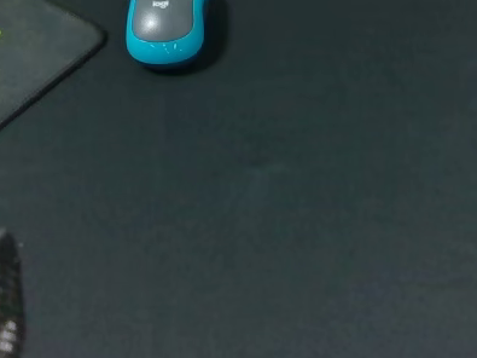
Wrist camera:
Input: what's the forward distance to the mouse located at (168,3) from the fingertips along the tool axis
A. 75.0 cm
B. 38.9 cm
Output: B. 38.9 cm
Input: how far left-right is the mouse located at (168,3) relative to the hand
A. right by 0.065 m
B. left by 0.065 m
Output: B. left by 0.065 m
